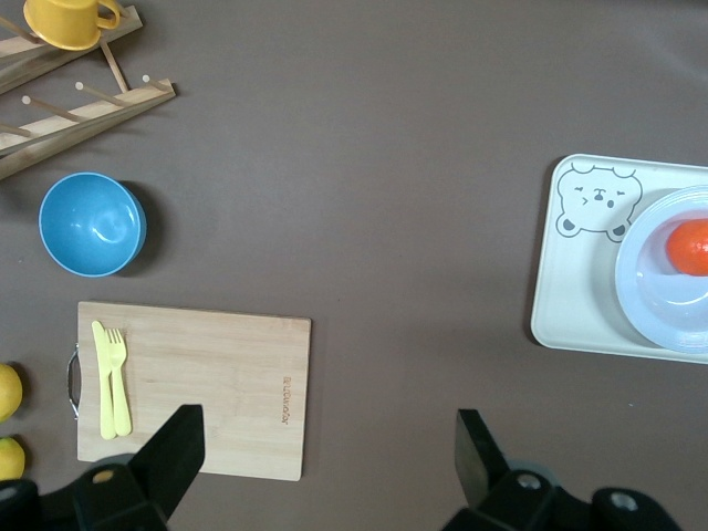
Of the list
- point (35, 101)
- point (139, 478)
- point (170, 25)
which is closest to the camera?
point (139, 478)

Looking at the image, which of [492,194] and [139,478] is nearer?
[139,478]

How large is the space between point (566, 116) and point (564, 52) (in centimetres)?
8.3

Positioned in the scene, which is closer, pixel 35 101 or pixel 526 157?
pixel 35 101

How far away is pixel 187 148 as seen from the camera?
1.920 feet

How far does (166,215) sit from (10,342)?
0.301m

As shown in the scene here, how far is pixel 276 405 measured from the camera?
0.606 m

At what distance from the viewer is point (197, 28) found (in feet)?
1.866

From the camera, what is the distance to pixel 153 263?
60.2 cm

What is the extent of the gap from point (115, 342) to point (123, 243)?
0.140 m

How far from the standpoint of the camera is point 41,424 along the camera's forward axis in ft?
2.064

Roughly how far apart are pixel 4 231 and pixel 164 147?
26.1cm

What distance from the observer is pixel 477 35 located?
22.10 inches

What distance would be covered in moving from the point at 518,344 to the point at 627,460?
0.773ft

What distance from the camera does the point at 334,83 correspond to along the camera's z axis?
1.875 feet

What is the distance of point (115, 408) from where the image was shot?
60.7cm

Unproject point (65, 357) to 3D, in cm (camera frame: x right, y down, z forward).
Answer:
(-42.4, 12.7, 61.8)

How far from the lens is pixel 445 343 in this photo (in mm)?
603

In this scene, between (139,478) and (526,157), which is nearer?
(139,478)

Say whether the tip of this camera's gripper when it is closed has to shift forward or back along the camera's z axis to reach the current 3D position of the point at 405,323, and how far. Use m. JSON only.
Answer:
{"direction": "forward", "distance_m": 0.437}

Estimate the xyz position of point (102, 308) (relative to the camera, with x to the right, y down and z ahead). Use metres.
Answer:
(-0.359, 0.053, 0.599)

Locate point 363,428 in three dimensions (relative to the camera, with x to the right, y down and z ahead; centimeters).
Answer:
(0.9, 22.9, 61.8)

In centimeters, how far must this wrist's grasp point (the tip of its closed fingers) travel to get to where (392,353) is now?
44.9

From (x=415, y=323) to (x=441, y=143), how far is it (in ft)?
0.817

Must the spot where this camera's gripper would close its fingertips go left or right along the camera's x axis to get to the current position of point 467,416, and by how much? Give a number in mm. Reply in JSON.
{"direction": "right", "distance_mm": 47}

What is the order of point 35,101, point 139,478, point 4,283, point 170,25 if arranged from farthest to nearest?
point 4,283
point 170,25
point 35,101
point 139,478

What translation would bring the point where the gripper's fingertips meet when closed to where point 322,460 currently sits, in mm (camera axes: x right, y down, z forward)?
(-41, 216, 459)
